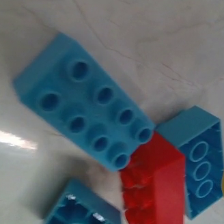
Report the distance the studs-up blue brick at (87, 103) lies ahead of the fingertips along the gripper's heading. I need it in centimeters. approx. 2.7cm
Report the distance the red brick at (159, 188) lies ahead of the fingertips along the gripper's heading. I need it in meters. approx. 0.024m
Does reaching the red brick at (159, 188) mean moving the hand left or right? right
